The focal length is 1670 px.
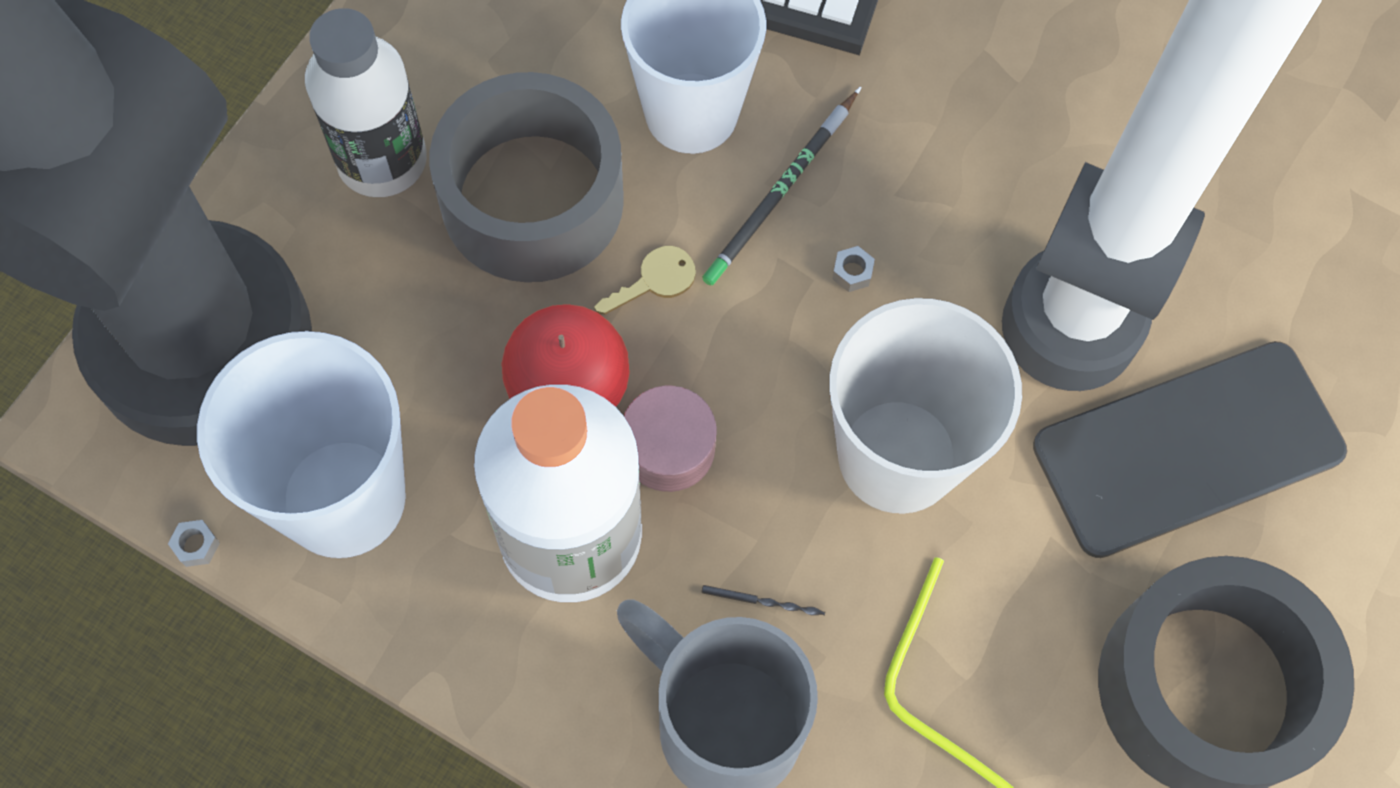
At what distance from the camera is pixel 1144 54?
917mm

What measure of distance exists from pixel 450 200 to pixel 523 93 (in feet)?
0.24

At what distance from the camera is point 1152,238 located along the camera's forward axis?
0.72 meters

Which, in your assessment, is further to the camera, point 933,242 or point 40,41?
point 933,242

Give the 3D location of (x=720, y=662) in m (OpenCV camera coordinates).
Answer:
(0.010, 0.126, 0.784)

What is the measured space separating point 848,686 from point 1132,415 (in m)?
0.20

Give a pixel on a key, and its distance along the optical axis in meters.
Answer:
(656, 278), 0.859 meters

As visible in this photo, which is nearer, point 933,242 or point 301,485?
point 301,485

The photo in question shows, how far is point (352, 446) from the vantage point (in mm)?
823

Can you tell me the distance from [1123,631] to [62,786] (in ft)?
3.38

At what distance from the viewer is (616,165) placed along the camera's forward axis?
83.2 centimetres

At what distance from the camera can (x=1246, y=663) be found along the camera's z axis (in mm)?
796

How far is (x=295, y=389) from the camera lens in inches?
30.30

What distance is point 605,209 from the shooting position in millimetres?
832

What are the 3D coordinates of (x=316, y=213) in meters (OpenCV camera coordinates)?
(-0.201, -0.095, 0.873)

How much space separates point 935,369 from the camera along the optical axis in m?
0.80

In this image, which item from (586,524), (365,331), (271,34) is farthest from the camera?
(271,34)

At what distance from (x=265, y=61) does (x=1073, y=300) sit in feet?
3.75
